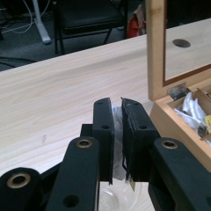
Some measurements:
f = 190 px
Input: How far from the camera would you say the spot at (2, 60) is?
Output: Roughly 62.5 in from the viewpoint.
Input: How far into the scene is the spot at (5, 33), counting from the camera?
Output: The spot at (5, 33) sits about 75.3 in away.
Input: What's the length of the vector from the spot at (46, 126) to the spot at (49, 25)?
Output: Just about 77.1 in.
Input: nearer the camera? the spot at (46, 126) or the spot at (167, 165)
Output: The spot at (167, 165), it seems.
Input: Which of the spot at (154, 121) or the spot at (49, 25) is the shorter distance from the camera?
Output: The spot at (154, 121), it seems.
